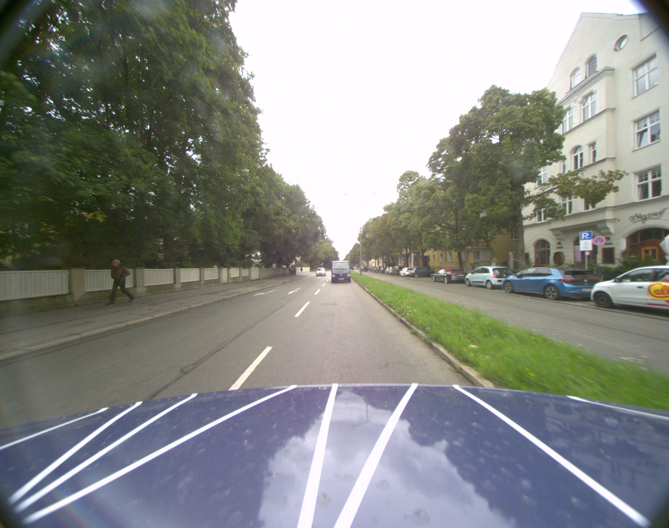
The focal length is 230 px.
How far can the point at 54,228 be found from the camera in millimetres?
9175

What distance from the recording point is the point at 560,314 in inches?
319

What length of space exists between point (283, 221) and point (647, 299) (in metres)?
25.7

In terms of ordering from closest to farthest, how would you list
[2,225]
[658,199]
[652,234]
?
[2,225], [658,199], [652,234]

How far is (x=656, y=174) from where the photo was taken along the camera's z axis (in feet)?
55.3

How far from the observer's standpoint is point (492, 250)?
35.2m

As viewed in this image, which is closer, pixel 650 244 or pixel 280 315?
pixel 280 315

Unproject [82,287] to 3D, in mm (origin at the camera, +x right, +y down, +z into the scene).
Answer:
(-10196, 855, 9451)

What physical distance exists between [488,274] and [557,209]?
7.15 meters

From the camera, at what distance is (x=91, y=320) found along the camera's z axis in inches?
303

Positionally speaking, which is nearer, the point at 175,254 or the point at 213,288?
the point at 175,254

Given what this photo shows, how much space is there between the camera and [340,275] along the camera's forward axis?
22.9 metres

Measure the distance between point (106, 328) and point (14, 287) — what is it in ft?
13.0

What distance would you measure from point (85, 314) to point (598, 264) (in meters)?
30.5

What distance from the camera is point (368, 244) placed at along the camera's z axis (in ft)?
193

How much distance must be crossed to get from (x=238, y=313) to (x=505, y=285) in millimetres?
14631

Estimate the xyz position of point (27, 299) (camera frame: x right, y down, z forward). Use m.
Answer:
(-10.39, 1.11, 7.91)

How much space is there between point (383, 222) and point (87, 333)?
38261 mm

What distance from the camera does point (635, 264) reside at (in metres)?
14.0

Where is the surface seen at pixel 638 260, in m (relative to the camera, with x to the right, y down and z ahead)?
(17.86, -0.39, 13.85)

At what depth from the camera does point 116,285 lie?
9868 mm

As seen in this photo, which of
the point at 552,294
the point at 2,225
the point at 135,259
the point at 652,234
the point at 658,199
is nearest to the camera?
the point at 2,225

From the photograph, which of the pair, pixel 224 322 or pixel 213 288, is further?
pixel 213 288
